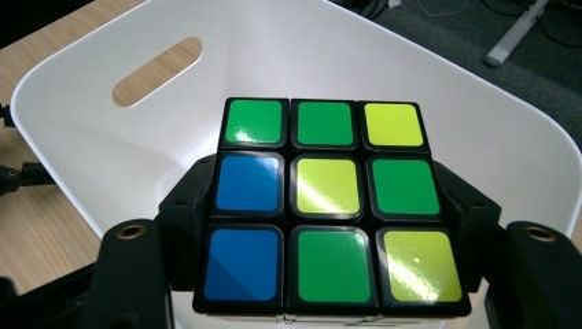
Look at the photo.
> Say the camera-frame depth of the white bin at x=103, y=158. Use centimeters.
22.4 centimeters
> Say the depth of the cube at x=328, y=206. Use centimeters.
7.7 centimeters
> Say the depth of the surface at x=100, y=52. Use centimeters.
19.0 centimeters
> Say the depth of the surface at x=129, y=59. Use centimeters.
20.7 centimeters
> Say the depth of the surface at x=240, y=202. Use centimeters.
7.8 centimeters
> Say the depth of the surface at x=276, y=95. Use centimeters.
29.3 centimeters
